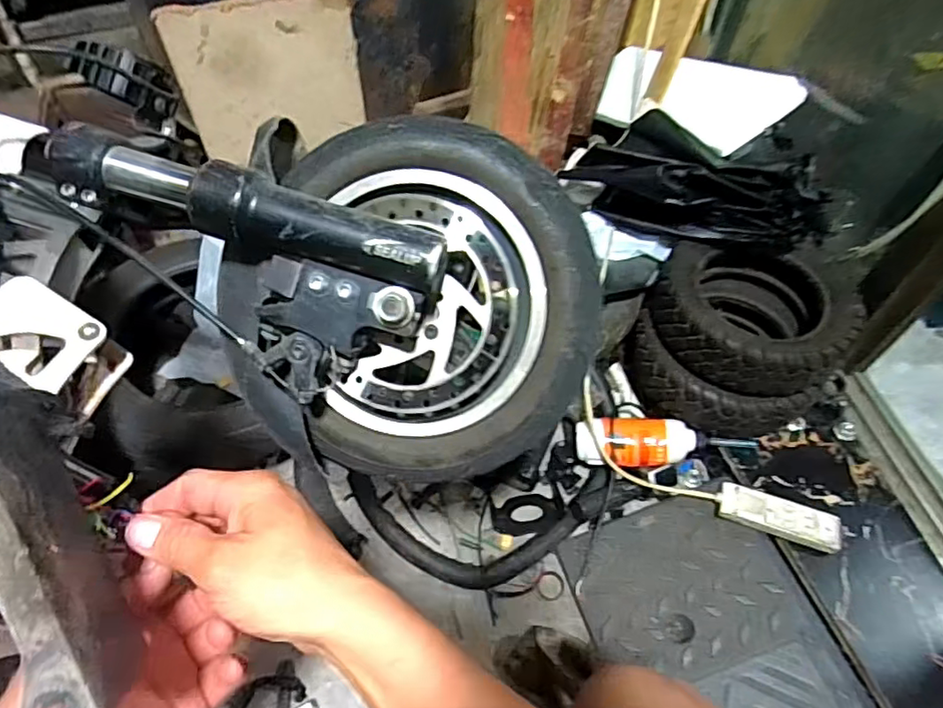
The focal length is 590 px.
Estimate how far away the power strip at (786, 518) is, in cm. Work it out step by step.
Opposite edges: (716, 496), (842, 538)
Real span ≈ 17.0 cm
Apparent span = √((842 − 716)² + (538 − 496)²) = 133 px
Depth = focal length × real span / apparent span = 590 × 17.0 / 133 = 75.4 cm
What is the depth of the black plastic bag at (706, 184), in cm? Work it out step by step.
Opposite edges: (581, 157), (831, 230)
Real span ≈ 35.7 cm
Apparent span = √((831 − 581)² + (230 − 157)²) = 260 px
Depth = focal length × real span / apparent span = 590 × 35.7 / 260 = 81.0 cm
